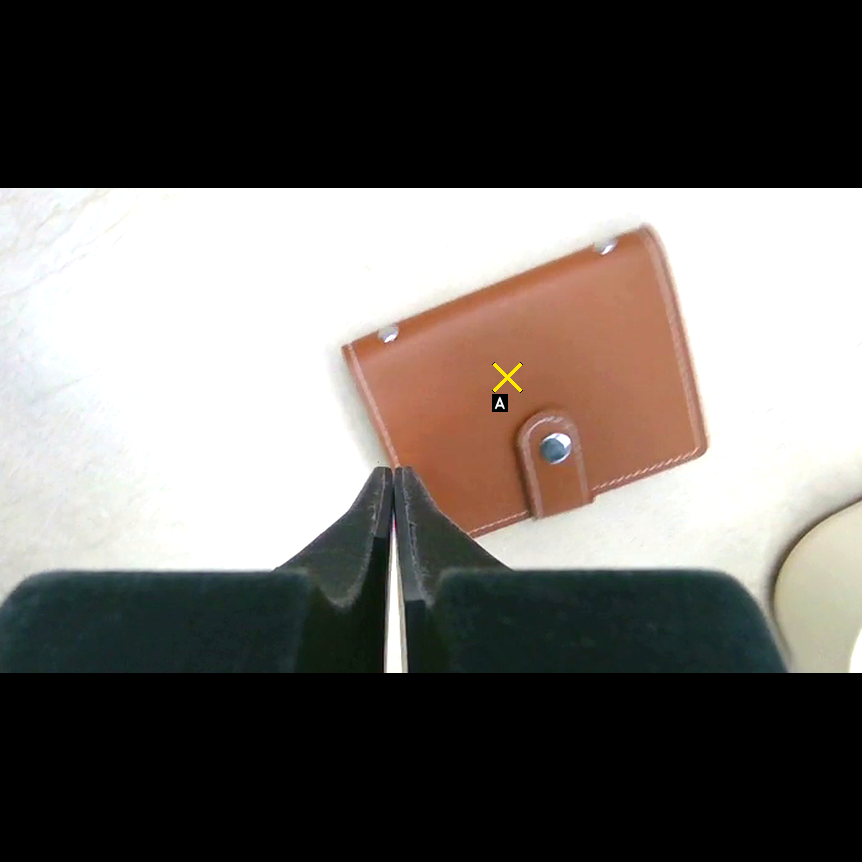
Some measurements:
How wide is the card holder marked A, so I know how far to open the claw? I'd say 10.4 centimeters.
